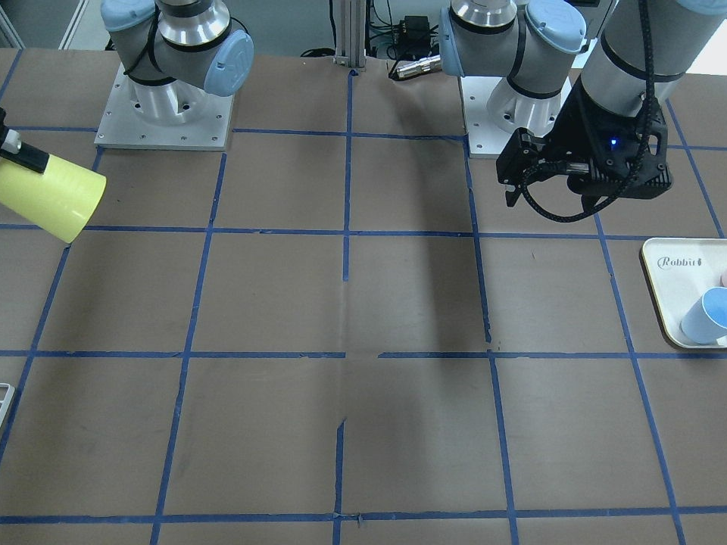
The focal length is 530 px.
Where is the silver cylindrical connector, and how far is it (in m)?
(427, 65), 1.170 m
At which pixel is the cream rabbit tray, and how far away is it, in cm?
(679, 271), 95.4 cm
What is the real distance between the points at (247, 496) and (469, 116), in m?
0.840
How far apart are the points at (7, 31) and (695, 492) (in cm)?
238.0
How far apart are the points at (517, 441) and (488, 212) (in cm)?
43.0
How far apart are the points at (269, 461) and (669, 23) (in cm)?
70.2
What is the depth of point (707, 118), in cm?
116.2
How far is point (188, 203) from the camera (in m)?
0.988
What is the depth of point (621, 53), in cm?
41.3
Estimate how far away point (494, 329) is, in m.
0.891
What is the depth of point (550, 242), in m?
0.984
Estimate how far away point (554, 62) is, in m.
0.956
